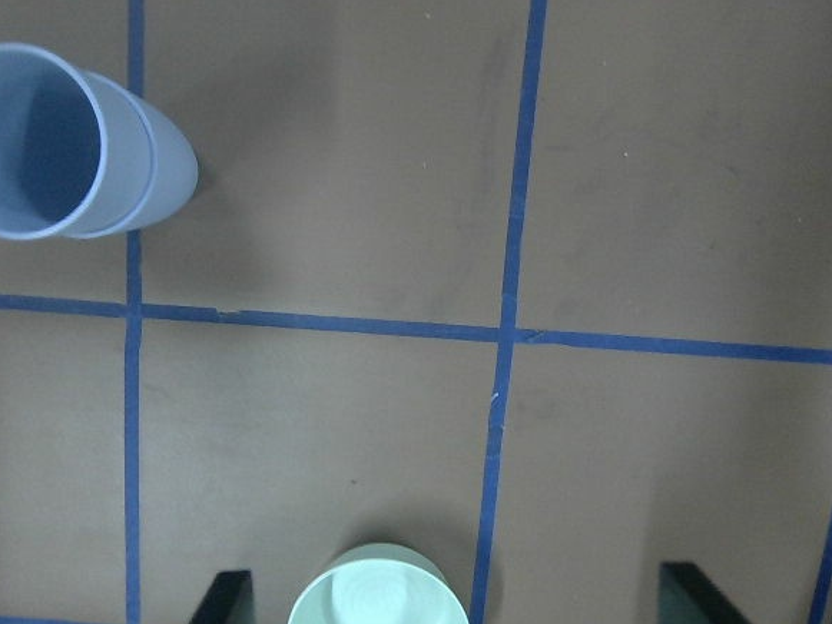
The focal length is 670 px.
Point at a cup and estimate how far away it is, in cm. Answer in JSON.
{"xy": [381, 618], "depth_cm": 46.1}
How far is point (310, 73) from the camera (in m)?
0.40
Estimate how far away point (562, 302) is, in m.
0.42
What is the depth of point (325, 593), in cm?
45.2
